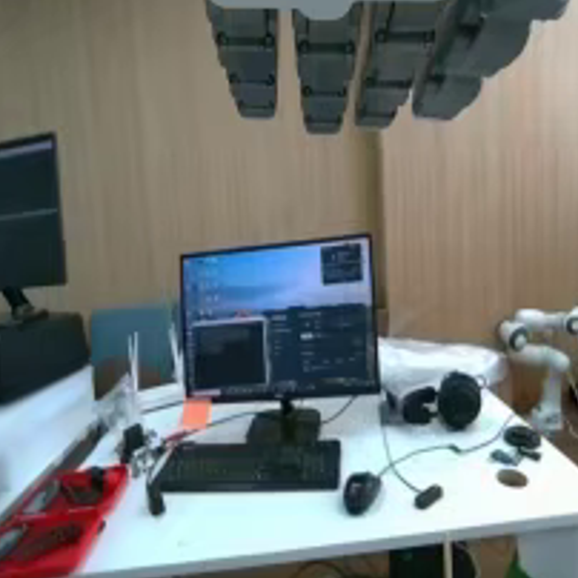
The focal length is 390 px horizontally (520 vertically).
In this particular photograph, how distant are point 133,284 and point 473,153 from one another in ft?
7.838

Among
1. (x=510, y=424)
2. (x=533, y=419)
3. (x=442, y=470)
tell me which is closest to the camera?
(x=442, y=470)

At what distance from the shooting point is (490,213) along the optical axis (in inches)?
100.98

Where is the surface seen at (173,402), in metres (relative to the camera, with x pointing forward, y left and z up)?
(1.387, 0.405, -0.298)

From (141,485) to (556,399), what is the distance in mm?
2532

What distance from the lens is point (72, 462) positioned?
1.228 metres

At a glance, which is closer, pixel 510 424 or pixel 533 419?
pixel 510 424

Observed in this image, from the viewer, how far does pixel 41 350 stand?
1155 mm

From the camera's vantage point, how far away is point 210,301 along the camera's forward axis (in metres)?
1.116

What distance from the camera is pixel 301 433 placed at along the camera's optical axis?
105.0cm

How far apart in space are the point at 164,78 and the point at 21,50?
98.3 centimetres

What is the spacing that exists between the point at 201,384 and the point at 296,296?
32.8 cm

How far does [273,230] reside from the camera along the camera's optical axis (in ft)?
8.986

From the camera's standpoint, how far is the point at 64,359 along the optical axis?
1.222m

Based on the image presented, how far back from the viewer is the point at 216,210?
8.942 feet

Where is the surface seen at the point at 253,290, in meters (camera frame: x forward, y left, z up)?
(1.096, 0.098, -0.003)

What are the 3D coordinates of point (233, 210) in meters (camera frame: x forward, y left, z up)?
(2.727, 0.384, 0.410)

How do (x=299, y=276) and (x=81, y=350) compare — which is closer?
(x=299, y=276)

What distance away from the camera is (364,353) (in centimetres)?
103.8

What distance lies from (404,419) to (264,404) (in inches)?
17.37

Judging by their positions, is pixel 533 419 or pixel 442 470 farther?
pixel 533 419

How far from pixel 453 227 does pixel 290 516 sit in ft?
7.082

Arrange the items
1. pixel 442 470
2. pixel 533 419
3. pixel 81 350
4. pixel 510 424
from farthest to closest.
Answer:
pixel 533 419 → pixel 81 350 → pixel 510 424 → pixel 442 470
